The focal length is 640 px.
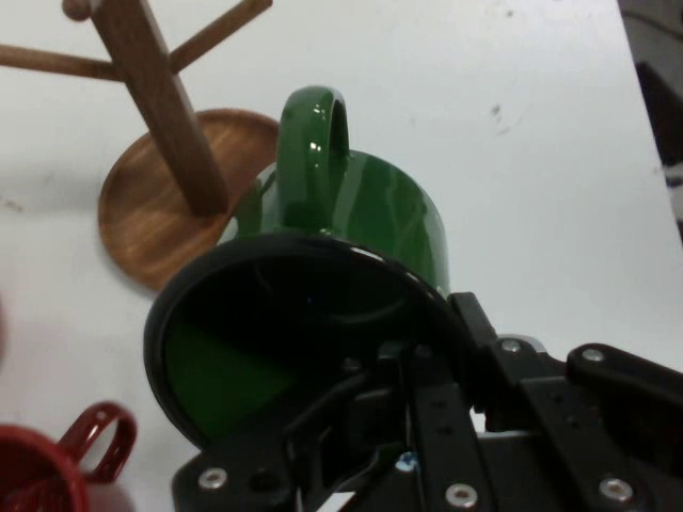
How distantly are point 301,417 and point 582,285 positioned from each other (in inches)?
12.71

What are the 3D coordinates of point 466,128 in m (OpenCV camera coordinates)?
(0.091, -0.092, 0.469)

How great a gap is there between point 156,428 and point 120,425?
0.113 ft

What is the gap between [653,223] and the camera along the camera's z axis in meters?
0.43

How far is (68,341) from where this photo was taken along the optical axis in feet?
1.30

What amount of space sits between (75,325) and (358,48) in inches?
11.51

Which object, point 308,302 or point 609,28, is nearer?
point 308,302

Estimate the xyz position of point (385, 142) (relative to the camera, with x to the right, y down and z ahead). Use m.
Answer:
(0.032, -0.082, 0.466)

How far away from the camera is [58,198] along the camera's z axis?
0.45 m

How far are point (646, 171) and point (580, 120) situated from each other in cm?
5.9

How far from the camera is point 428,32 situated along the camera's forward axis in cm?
51.5

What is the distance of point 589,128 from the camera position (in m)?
0.47

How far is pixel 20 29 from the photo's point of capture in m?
0.52

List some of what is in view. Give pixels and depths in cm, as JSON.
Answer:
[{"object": "tree", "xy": [151, 223], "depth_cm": 43.1}]

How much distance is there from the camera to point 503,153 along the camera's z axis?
45.8cm

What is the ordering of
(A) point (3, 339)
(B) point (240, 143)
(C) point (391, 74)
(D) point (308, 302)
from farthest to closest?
(C) point (391, 74)
(B) point (240, 143)
(A) point (3, 339)
(D) point (308, 302)

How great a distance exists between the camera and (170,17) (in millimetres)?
528

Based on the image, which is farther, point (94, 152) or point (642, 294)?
point (94, 152)
